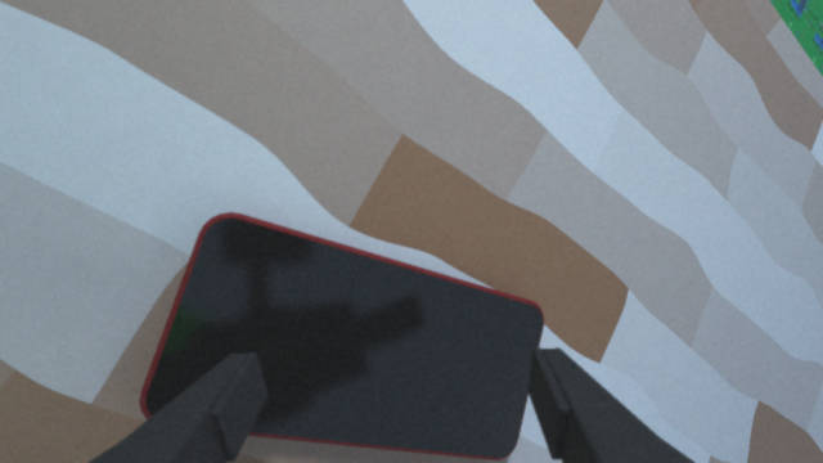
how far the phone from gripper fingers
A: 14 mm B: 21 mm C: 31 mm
C
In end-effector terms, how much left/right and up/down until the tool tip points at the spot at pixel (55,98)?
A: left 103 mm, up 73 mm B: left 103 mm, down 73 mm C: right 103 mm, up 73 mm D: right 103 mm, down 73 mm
A
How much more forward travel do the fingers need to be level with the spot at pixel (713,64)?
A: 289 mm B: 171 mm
B
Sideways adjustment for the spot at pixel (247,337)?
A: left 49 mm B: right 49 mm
A
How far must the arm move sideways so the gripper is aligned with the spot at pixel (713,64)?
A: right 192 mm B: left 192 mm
A
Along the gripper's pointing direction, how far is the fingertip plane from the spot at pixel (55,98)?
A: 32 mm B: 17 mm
A
